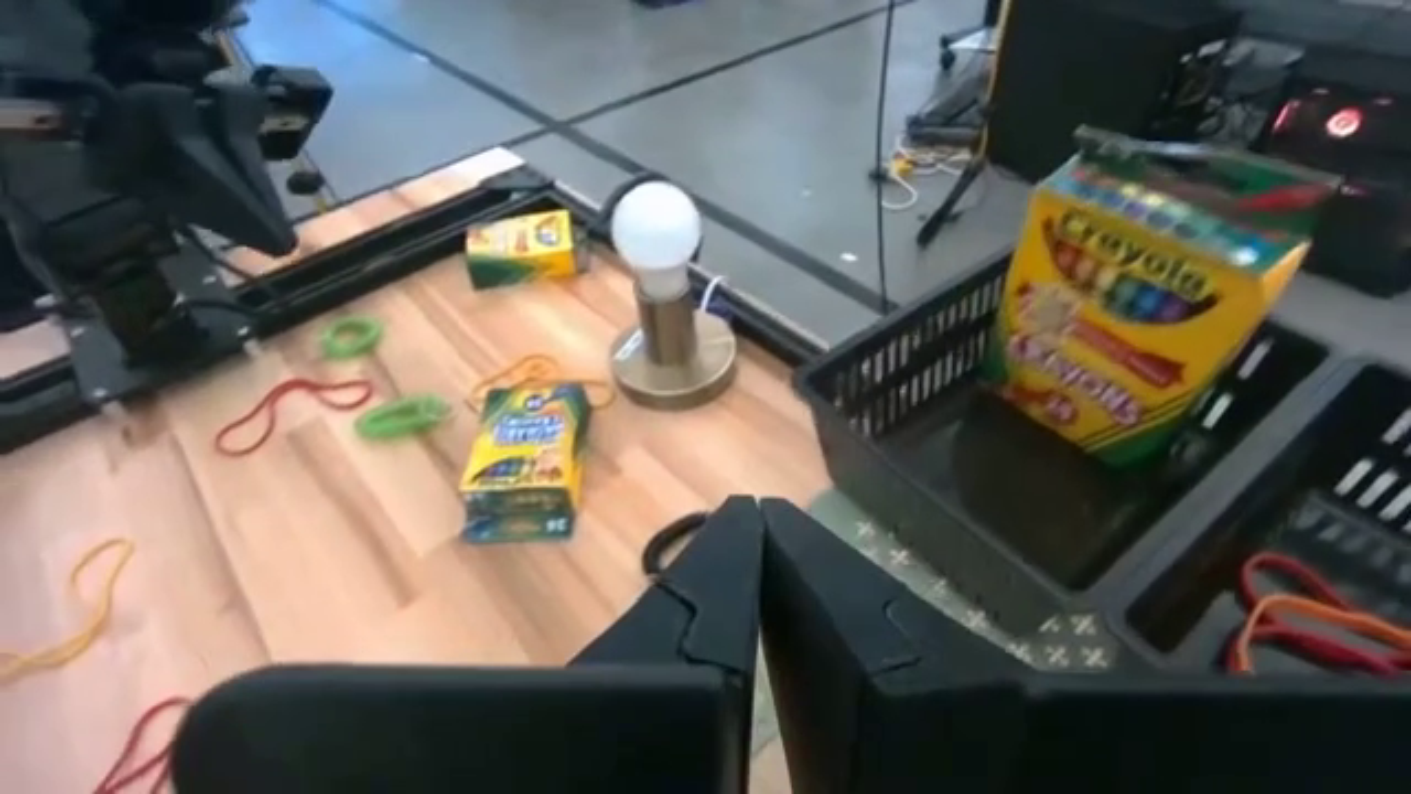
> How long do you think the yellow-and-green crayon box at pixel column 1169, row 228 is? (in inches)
4.3 inches.
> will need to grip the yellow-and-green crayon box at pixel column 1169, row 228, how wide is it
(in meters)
0.075 meters.
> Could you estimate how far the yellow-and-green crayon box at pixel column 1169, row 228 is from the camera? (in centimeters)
21.3 centimeters.
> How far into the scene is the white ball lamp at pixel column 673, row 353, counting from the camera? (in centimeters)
53.0 centimeters.
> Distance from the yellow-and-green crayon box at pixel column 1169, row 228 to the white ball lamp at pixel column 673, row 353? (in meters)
0.355 meters.
